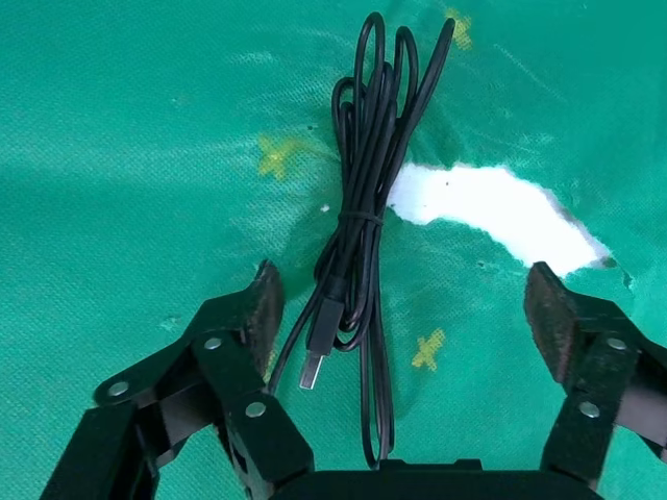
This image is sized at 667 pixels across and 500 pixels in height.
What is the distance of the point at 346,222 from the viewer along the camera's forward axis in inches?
6.25

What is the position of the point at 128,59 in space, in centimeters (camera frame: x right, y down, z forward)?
(-7.0, -6.6, 16.3)

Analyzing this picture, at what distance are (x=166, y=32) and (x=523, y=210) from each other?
149mm

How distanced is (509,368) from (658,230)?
9.2cm

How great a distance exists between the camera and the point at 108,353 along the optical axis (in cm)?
16.2

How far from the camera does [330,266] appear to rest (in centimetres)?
15.9

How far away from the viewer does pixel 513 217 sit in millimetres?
179

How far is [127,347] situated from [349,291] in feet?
0.258

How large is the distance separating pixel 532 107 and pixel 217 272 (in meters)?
0.141

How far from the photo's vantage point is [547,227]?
0.181m

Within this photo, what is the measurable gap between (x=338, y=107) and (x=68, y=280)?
0.110m

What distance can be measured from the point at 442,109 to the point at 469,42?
0.100 ft

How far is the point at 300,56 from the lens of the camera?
0.170 metres

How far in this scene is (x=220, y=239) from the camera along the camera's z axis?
0.166 metres

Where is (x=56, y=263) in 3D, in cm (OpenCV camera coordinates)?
(-9.2, 0.4, 16.0)

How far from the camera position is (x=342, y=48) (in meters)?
0.172

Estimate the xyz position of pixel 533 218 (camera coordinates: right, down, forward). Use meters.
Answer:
(0.082, -0.013, 0.180)

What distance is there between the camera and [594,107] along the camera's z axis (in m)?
0.184
